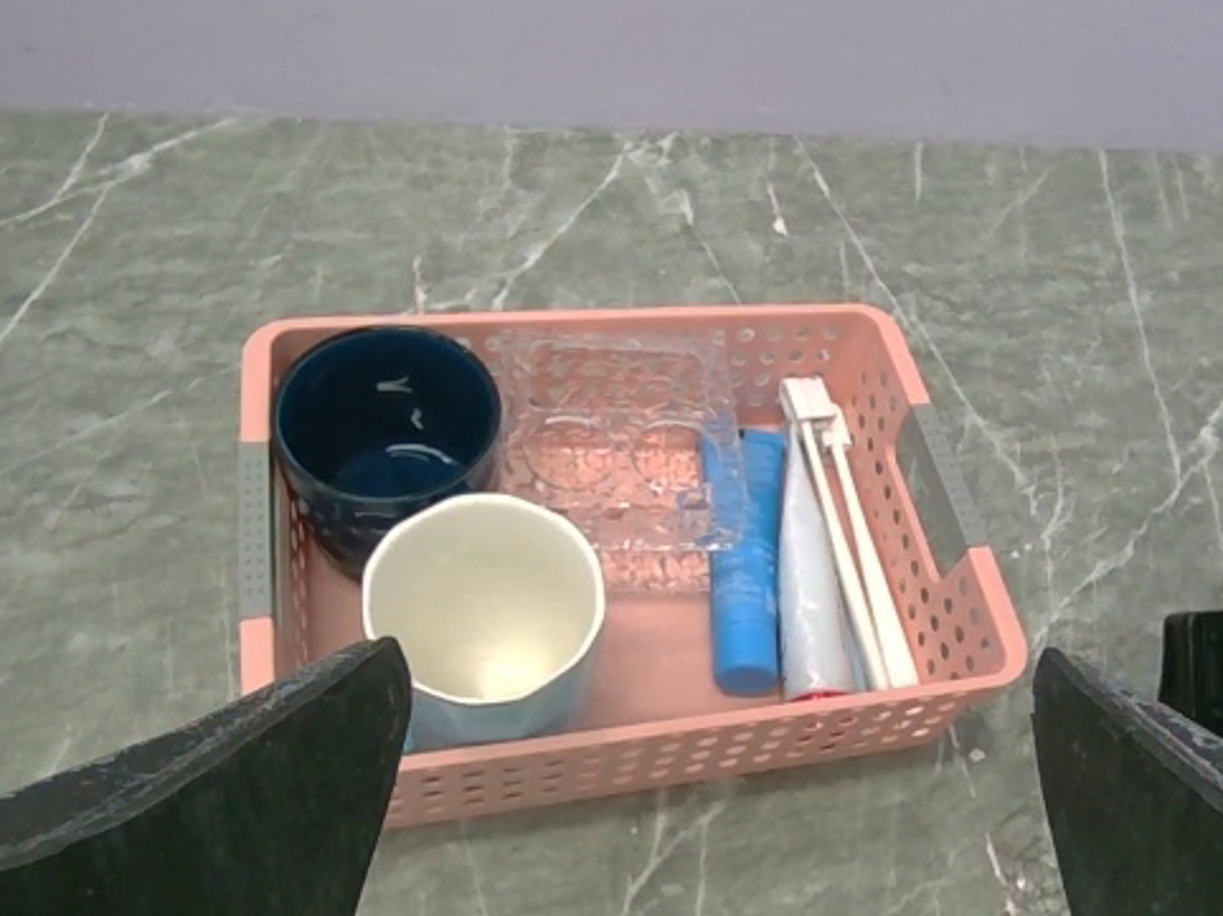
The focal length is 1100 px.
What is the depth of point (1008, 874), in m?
0.483
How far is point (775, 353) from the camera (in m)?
0.544
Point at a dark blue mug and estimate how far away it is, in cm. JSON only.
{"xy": [384, 414], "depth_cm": 48.1}
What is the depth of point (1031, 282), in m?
0.711
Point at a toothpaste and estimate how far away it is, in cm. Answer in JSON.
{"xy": [742, 559], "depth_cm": 51.0}
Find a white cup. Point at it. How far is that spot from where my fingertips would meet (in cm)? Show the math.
Where the fingertips would meet: at (715, 671), depth ≈ 14.9 cm
White cup: at (480, 612), depth ≈ 40.1 cm
Forward = object depth − fingertip depth = 40.1 − 14.9 = 25.2 cm
Right of the fingertips ≈ -9.6 cm
Down from the fingertips ≈ 0.8 cm
Distance = √(forward² + right² + down²) = √(25.2² + (-9.6)² + 0.8²) = 27.0 cm
